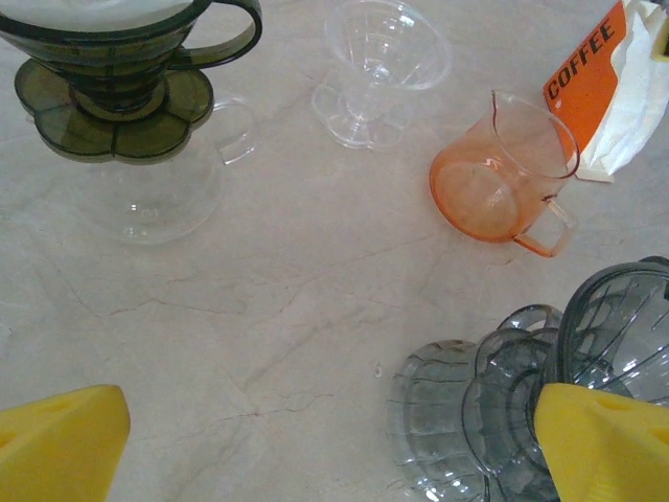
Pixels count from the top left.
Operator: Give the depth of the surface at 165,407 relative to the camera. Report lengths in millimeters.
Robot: 251 millimeters
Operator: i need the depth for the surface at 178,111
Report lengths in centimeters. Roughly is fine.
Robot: 23 centimeters
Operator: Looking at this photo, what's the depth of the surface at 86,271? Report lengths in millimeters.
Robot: 274 millimeters
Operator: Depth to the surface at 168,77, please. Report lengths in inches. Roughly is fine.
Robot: 9 inches
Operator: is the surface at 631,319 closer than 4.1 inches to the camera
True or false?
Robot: false
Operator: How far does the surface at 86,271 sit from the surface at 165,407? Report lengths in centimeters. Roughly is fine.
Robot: 11 centimeters
